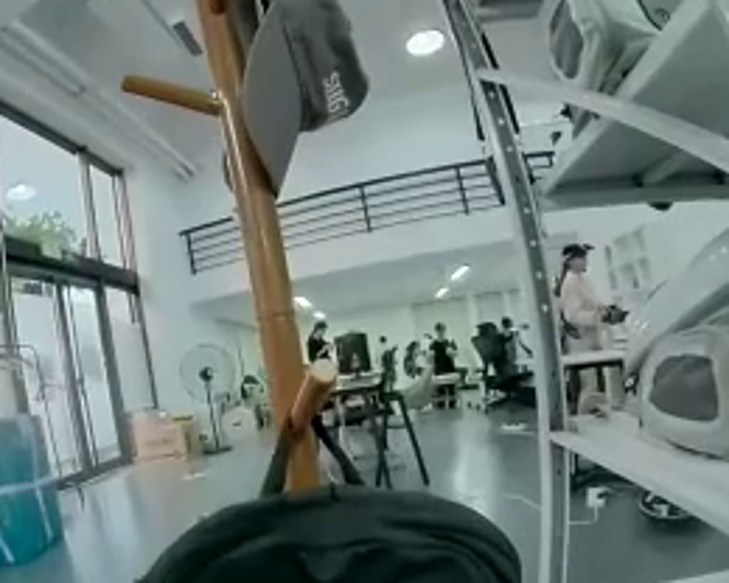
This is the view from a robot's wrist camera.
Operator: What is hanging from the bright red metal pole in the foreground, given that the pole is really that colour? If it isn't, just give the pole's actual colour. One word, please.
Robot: Brown
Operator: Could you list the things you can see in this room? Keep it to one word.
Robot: Shelves
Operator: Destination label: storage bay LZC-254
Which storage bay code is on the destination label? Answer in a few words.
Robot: Storage bay LZC-254
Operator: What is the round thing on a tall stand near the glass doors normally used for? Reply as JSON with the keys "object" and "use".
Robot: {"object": "standing fan", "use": "moving air to cool people or a room"}
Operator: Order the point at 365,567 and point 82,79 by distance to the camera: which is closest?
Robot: The point at 365,567
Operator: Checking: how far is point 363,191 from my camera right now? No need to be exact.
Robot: About 6.3 m
